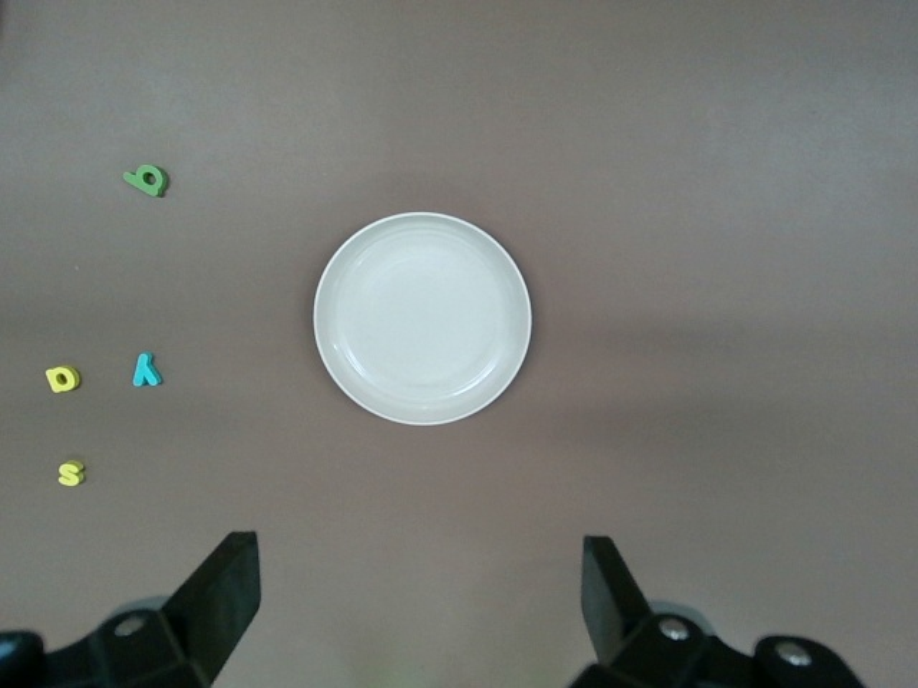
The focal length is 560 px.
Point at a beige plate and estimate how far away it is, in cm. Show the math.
Location: (422, 320)
Opposite edges: (313, 318), (531, 318)
Apparent size = 531 − 313 = 218 px
Actual size ≈ 19.9 cm
Distance = focal length × actual size ÷ apparent size = 560 × 19.9 ÷ 218 = 51.1 cm
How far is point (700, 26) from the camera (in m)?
0.47
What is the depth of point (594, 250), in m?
0.52
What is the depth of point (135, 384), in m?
0.54
